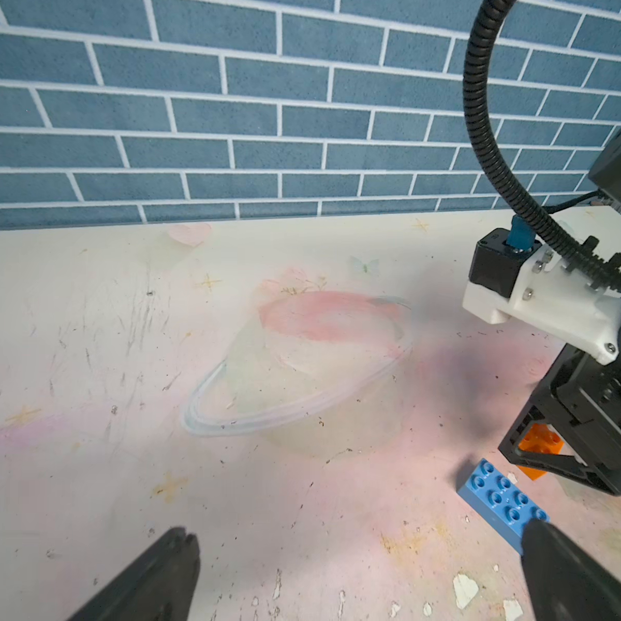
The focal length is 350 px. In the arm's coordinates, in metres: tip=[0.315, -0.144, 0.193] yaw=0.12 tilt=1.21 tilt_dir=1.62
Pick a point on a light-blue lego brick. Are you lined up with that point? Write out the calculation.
Light-blue lego brick: pixel (489, 492)
Going straight down, the gripper lands at: (310, 611)
Error right in the image ~ 0.134 m
Error up in the image ~ 0.069 m
Image right, in the arm's axes = (cos(yaw), sin(yaw)) = (cos(0.12), sin(0.12)) = (0.993, 0.120)
Image up, in the arm's axes = (-sin(yaw), cos(yaw)) = (-0.120, 0.993)
Move = error right * image right + error up * image up = 0.134 * (0.993, 0.120) + 0.069 * (-0.120, 0.993) = (0.125, 0.085) m
Goal = tip + move = (0.315, -0.144) + (0.125, 0.085) = (0.440, -0.059) m
Length of the move = sqrt(0.125**2 + 0.085**2) = 0.151 m
Lined up (within 0.02 m)? 0.151 >= 0.02, so no
